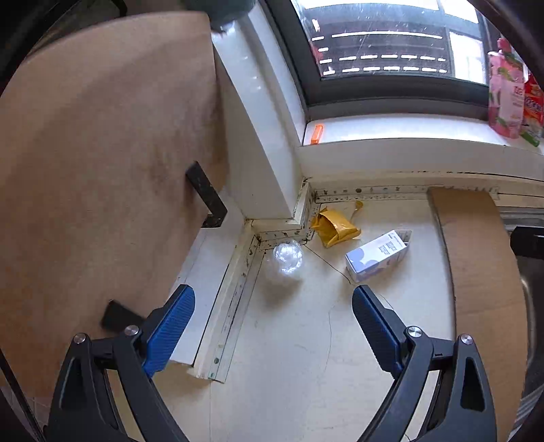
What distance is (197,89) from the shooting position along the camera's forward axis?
15.2 cm

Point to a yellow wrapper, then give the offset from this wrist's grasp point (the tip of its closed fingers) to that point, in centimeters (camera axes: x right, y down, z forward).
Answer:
(335, 227), offset (9.9, -4.0, 17.8)

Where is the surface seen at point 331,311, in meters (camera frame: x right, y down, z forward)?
(0.085, 0.113, 0.268)

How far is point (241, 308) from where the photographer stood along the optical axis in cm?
31.8

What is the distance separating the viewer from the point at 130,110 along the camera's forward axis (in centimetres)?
9.3

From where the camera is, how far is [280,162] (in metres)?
0.303

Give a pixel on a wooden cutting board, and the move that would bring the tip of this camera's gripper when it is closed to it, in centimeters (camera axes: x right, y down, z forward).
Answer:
(95, 170), offset (-9.6, -6.8, -4.8)

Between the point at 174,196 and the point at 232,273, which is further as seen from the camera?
the point at 232,273

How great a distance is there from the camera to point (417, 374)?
44mm

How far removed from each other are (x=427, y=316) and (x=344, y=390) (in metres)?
0.147

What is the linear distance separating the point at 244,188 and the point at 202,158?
122 millimetres

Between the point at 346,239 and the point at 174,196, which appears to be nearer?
the point at 174,196

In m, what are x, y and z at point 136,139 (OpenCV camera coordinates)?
(-0.088, -0.059, 0.107)

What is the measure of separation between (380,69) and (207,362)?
0.638 meters

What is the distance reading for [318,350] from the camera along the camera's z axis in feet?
0.788

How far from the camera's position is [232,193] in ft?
1.103

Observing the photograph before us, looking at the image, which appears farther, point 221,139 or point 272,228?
point 272,228

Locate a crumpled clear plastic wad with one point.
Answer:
[287,256]

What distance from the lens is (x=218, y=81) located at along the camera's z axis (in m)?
0.181

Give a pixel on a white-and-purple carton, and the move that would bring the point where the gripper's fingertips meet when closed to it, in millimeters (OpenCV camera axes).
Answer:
(379, 253), offset (150, -3, 129)

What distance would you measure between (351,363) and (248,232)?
269 mm
